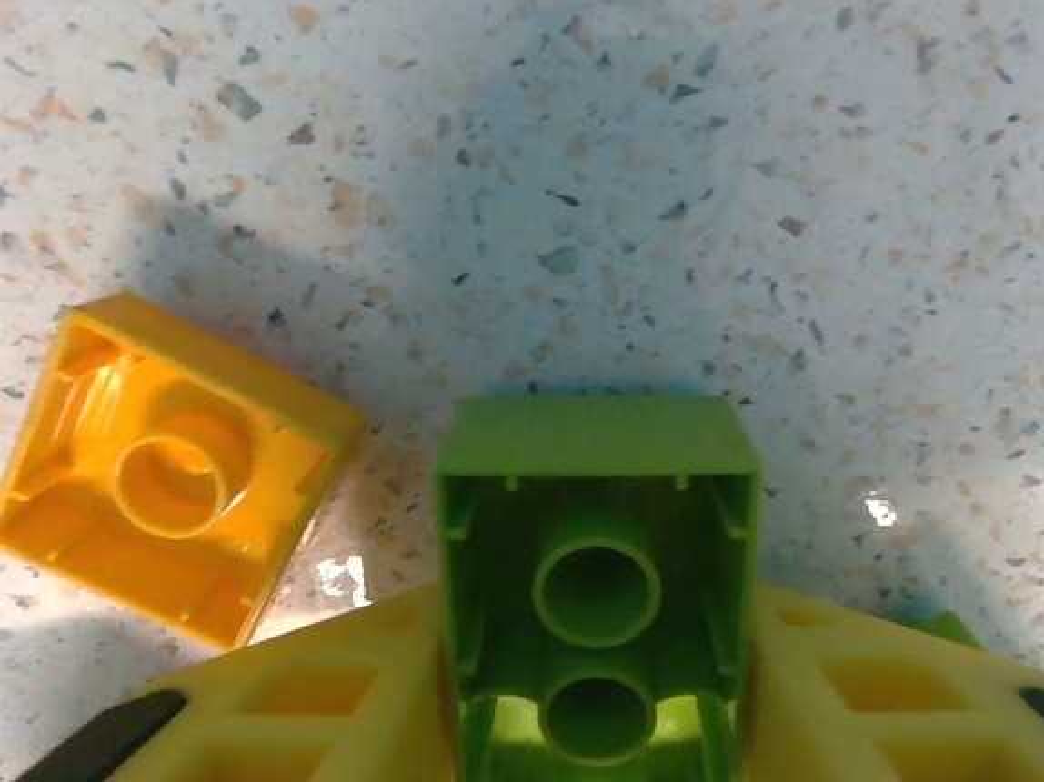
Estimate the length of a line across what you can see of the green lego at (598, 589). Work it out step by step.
Physical size: about 3.1 cm
Edge pixels: (444, 589), (750, 589)
Size in pixels = 750 - 444 = 306 px
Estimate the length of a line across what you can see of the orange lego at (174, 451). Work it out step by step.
Physical size: about 3.3 cm
Edge pixels: (104, 592), (228, 344)
Size in pixels = sqrt((228 - 104)^2 + (592 - 344)^2) = 277 px
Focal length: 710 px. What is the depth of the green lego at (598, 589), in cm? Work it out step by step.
Depth = focal length * physical size / size in pixels = 710 * 3.1 / 306 = 7.2 cm
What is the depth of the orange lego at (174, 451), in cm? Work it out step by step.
Depth = focal length * physical size / size in pixels = 710 * 3.3 / 277 = 8.5 cm
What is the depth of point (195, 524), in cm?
8.3
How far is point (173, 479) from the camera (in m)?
0.084
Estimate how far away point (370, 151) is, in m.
0.081
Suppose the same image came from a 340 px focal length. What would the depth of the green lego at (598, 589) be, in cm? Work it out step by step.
Depth = focal length * physical size / size in pixels = 340 * 3.1 / 306 = 3.4 cm
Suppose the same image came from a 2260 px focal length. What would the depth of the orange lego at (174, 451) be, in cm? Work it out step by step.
Depth = focal length * physical size / size in pixels = 2260 * 3.3 / 277 = 26.9 cm
